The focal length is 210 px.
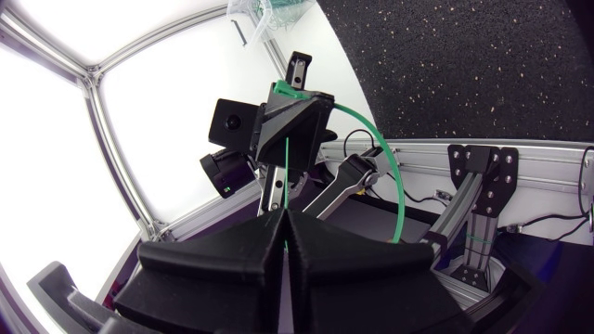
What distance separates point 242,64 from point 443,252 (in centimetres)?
85.5

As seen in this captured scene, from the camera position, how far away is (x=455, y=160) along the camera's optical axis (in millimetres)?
317

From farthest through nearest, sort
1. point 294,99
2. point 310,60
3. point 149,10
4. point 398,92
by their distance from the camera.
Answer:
point 149,10 → point 398,92 → point 310,60 → point 294,99

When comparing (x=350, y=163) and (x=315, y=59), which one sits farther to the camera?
(x=315, y=59)

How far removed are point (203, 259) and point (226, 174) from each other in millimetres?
225

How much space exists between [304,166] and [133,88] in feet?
2.657

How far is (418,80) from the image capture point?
0.348 meters

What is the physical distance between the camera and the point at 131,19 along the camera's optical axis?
1.468 ft

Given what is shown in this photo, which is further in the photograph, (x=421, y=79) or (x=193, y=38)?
(x=193, y=38)

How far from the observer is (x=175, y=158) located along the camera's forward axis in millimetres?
712

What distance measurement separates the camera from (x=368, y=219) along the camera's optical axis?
1625 mm

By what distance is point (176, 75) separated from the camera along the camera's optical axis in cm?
68.9

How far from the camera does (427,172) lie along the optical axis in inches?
16.08

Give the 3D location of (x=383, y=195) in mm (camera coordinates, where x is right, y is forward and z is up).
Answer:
(326, 662, -133)

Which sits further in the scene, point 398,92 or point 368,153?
point 368,153

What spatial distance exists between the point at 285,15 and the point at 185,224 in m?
0.774

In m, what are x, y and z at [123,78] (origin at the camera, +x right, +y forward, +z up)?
(-0.650, 0.604, 0.309)

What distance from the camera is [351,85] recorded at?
0.555 m

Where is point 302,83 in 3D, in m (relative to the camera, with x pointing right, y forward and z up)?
(0.013, 0.194, 0.070)

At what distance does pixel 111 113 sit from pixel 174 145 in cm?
31.4

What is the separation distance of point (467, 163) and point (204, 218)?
799 mm

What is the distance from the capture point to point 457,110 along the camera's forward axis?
29.7cm

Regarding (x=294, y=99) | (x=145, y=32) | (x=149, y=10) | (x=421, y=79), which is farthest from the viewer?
(x=145, y=32)
